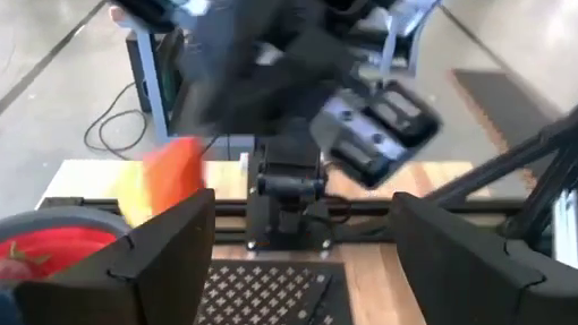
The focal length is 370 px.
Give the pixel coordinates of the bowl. (24, 250)
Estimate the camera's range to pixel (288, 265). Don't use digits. thirty-six centimetres
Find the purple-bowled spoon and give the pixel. no purple-bowled spoon visible
